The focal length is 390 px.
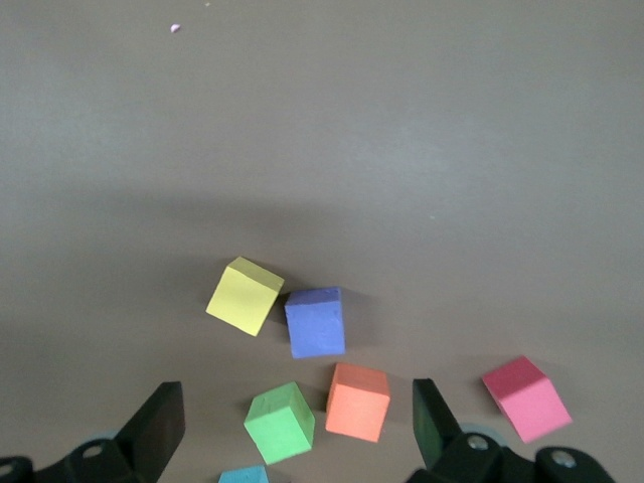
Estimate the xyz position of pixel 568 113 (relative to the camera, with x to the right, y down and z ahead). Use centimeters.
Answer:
(27.4, -14.6, 43.3)

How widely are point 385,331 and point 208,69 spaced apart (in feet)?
1.232

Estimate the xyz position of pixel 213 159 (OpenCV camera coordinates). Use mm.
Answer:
(-131, -99, 461)

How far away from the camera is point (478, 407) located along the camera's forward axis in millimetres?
493

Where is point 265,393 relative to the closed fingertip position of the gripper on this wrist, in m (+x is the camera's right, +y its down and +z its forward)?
(-0.066, 0.135, 0.337)

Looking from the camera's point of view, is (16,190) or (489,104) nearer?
(489,104)

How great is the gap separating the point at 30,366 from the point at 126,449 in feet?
1.756

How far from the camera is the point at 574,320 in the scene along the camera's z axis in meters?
0.469

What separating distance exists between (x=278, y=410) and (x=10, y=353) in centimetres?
37.3

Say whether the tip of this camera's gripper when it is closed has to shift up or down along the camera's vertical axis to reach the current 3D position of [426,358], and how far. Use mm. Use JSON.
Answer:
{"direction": "down", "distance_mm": 85}

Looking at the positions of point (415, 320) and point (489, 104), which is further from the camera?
point (415, 320)

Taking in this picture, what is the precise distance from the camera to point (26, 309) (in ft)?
1.648

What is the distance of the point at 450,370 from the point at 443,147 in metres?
0.274

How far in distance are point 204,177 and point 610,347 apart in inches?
21.04

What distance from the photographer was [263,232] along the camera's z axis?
18.59 inches

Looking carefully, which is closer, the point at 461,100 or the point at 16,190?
the point at 461,100

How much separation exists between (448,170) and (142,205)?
14.50 inches

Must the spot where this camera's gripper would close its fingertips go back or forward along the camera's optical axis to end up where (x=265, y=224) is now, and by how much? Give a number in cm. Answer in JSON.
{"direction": "forward", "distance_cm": 30.7}

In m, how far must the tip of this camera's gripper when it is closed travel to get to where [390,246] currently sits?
0.321

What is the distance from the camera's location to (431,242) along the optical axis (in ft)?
1.520

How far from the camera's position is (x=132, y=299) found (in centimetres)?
49.3

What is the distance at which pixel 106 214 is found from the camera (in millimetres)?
478

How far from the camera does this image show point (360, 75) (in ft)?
1.438

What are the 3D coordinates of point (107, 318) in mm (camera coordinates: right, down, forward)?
(-280, 97, 499)

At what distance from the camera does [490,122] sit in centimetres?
43.9
